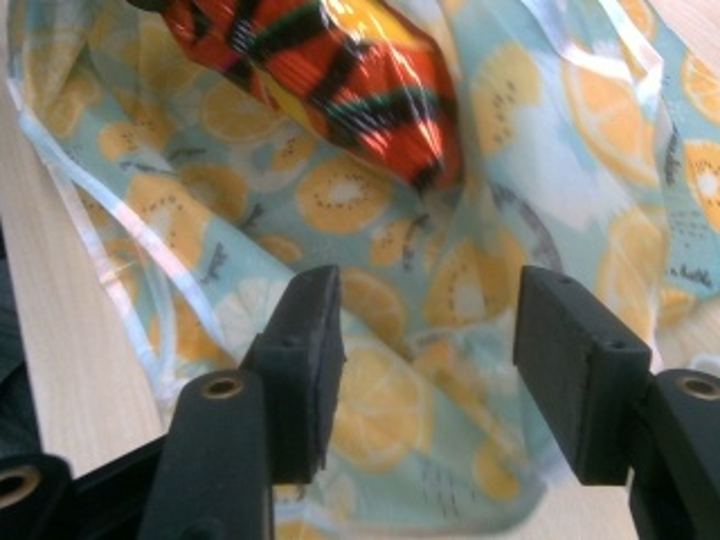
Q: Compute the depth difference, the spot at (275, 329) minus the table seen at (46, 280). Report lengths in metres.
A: -0.147 m.
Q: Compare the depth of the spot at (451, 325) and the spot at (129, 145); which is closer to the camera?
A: The spot at (451, 325).
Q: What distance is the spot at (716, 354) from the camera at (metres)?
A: 0.206 m.
